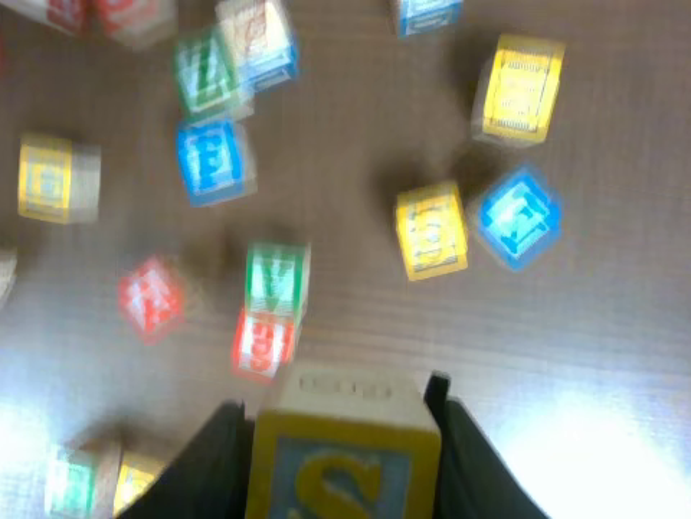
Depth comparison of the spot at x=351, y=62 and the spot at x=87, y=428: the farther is the spot at x=87, y=428.
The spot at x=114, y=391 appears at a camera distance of two hundred ninety millimetres.
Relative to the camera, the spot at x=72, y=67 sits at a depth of two hundred sixty millimetres.
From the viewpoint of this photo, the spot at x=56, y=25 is two hundred fifty-four millimetres away.
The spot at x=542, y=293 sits two hundred seventy millimetres from the camera.
